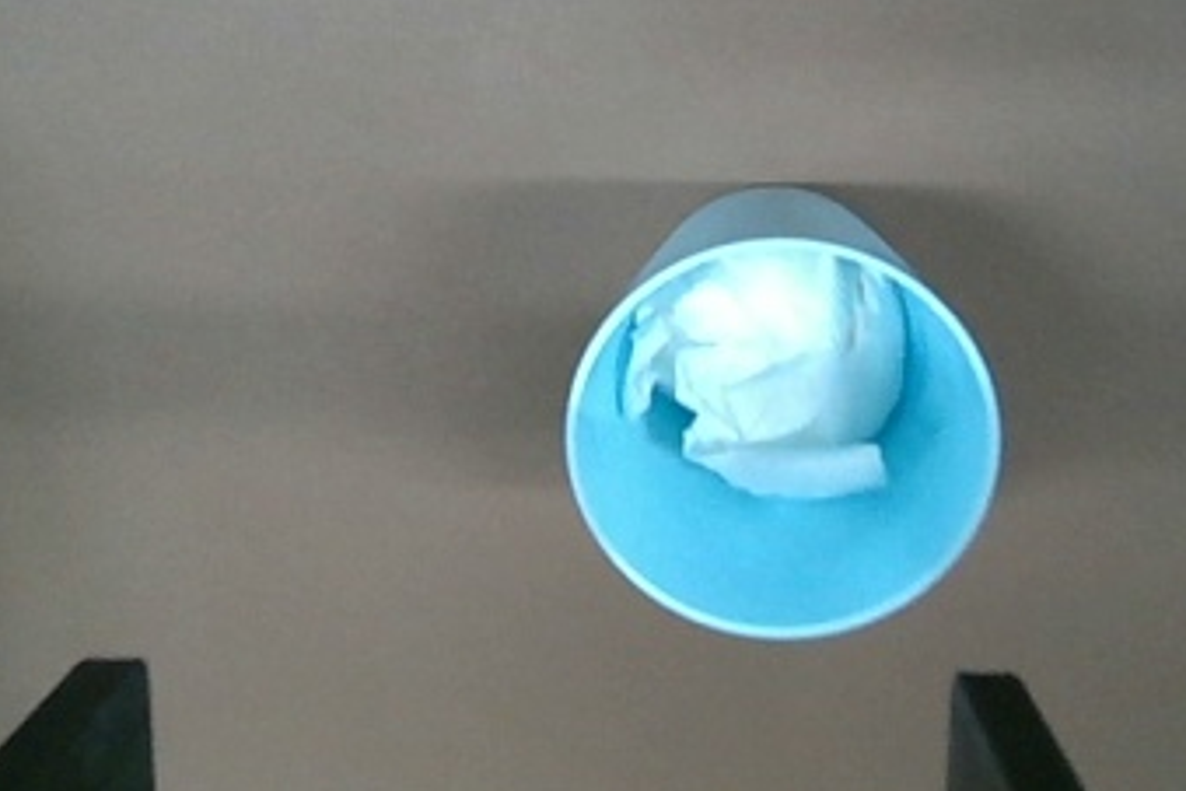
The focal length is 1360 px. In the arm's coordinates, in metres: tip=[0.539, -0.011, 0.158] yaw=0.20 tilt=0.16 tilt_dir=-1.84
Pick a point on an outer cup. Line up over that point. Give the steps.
Outer cup: at (739, 565)
Going straight down, the gripper lands at: (627, 408)
Offset right in the image ≈ 0.022 m
Offset up in the image ≈ -0.030 m
Image right, in the arm's axes = (cos(yaw), sin(yaw)) = (cos(0.20), sin(0.20)) = (0.980, 0.199)
Image up, in the arm's axes = (-sin(yaw), cos(yaw)) = (-0.199, 0.980)
Move = offset right · image right + offset up · image up = 0.022 · (0.980, 0.199) + (-0.030) · (-0.199, 0.980) = (0.028, -0.025) m
Goal = tip + move = (0.539, -0.011) + (0.028, -0.025) = (0.567, -0.036) m
Length of the move = √(0.028² + (-0.025)²) = 0.038 m
Already lined up (within 0.02 m)? 0.038 ≥ 0.02, so no
